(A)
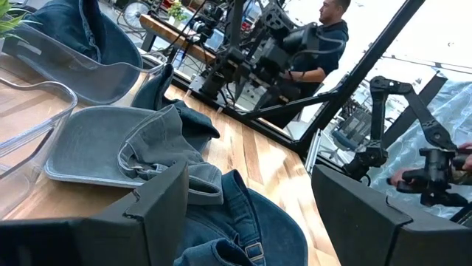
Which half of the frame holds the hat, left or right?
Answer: left
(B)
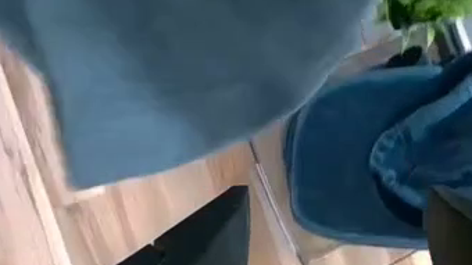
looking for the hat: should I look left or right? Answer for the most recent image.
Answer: right
